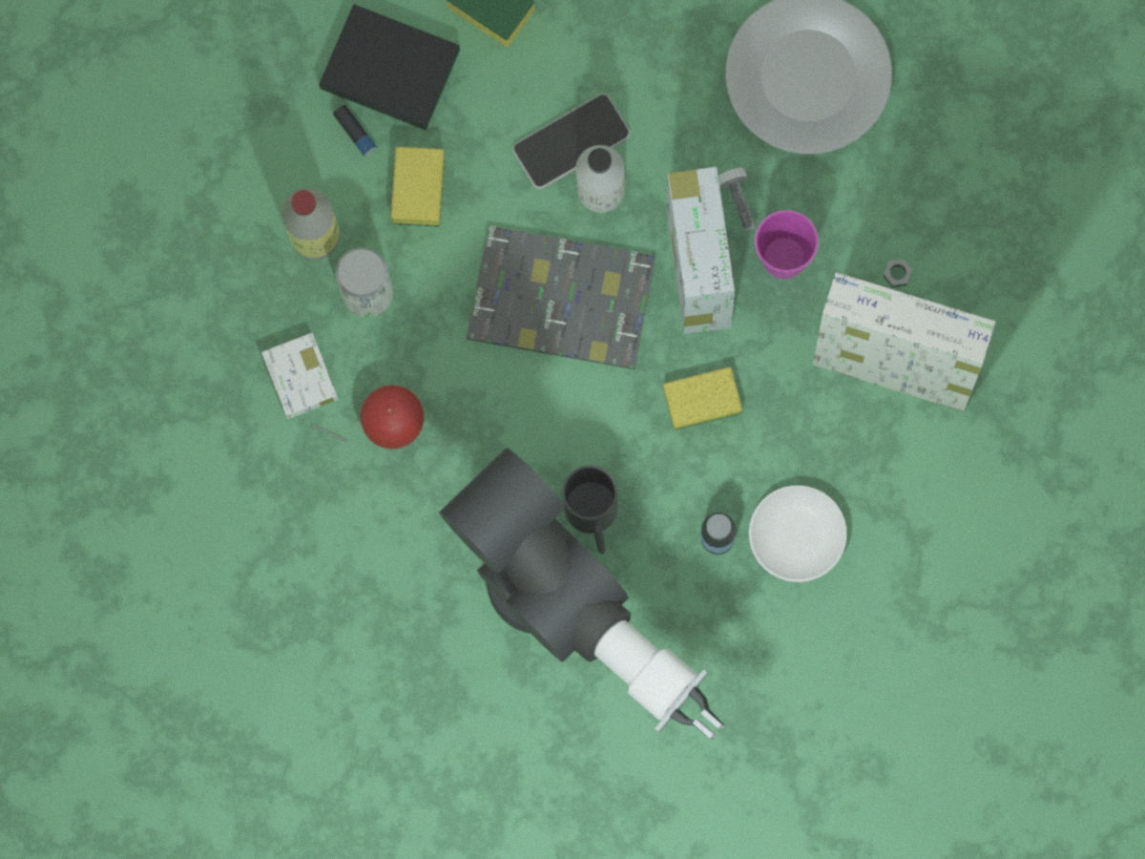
Operator: Estimate the distance between the camera and the battery seen at (354, 130).
Robot: 17.6 feet.
Operator: The spot at (777, 247) is how far from the camera?
Robot: 17.5 feet.
Operator: How far apart are the box seen at (902, 342) and the battery seen at (354, 130) in real space, point to point?
Robot: 2.7 feet.
Operator: So how far away from us is the box seen at (902, 342) in this picture?
Robot: 16.4 feet.
Operator: Please report the distance between the lens and the sponge seen at (418, 186).
Robot: 17.5 feet.
